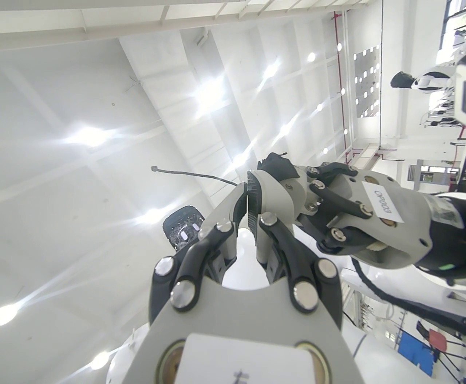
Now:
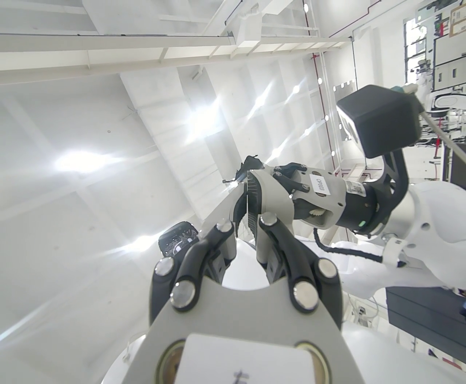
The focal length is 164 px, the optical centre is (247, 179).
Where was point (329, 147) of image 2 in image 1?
[342, 124]
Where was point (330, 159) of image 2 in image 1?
[342, 138]
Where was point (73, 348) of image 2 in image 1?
[97, 304]
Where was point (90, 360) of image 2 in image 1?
[112, 314]
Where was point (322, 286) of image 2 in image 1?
on the gripper
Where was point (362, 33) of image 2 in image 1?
out of view
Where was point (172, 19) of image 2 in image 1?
out of view
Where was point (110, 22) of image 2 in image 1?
out of view
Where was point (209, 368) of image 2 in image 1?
on the gripper
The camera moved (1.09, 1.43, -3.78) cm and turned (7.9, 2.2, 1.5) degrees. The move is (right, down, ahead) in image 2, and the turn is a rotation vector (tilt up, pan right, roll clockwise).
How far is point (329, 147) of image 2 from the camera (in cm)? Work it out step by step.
Same point in image 1: (342, 124)
Lens distortion: small
With the camera's turn undone = (342, 124) rotated by (-7.9, -2.2, -1.5) degrees = (329, 147)
Parallax in x = 329 − 329 = 0 px, too small to triangulate
Depth by eye ≈ 638.1 cm
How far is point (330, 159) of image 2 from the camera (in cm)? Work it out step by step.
Same point in image 1: (342, 138)
Lens distortion: small
With the camera's turn undone = (342, 138) rotated by (-7.9, -2.2, -1.5) degrees = (331, 160)
Parallax in x = 331 − 330 = 1 px, too small to triangulate
Depth by eye ≈ 646.2 cm
